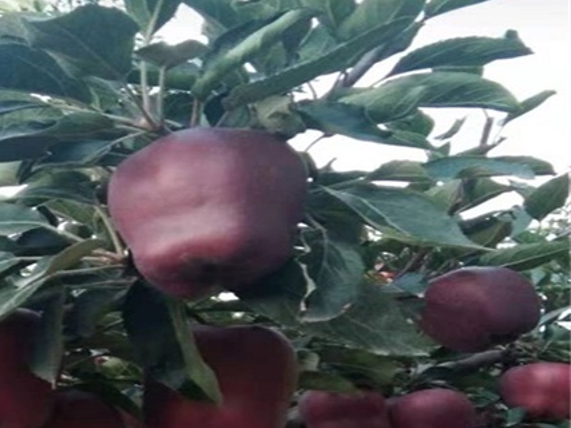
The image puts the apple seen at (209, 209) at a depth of 67.9 cm.
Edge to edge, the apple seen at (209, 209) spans 7.9 cm.
